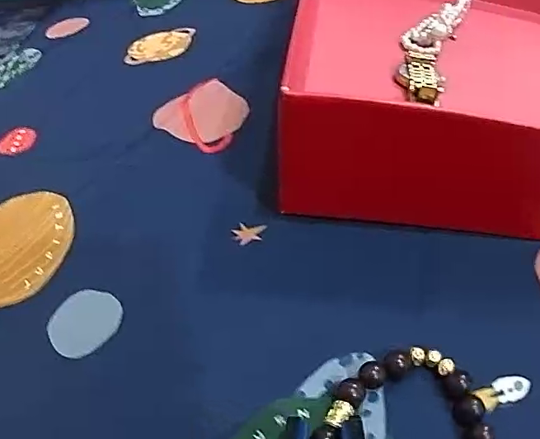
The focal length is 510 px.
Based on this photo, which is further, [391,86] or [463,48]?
[463,48]

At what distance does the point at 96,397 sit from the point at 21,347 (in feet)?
0.106

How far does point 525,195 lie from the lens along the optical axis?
0.149 m

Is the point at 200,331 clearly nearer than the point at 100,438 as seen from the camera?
No

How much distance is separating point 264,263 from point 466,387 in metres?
0.072

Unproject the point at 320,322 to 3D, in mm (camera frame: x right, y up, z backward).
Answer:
(15, -30, -145)

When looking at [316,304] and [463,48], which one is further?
[463,48]

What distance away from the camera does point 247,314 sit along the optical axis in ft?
0.484

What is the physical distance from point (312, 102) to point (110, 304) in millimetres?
85

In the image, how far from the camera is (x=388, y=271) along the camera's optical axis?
15.7 cm

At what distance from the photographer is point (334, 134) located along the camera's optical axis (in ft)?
0.470

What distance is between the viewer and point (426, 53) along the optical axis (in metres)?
0.251

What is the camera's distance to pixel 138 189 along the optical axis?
0.186 m

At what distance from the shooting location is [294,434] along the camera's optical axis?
0.350 ft

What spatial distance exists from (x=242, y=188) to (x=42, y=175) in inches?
3.34

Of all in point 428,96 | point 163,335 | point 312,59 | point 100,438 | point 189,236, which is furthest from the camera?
point 312,59

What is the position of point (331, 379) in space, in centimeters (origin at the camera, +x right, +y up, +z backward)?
(1.7, -4.3, -13.3)

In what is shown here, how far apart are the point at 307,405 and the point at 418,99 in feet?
0.486

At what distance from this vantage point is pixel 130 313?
148mm

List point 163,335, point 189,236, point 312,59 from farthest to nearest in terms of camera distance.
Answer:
point 312,59 > point 189,236 > point 163,335

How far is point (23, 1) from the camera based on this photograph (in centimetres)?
33.9

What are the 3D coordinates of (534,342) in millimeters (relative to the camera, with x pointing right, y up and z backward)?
(81, -36, -138)

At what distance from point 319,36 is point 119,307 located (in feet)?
0.599
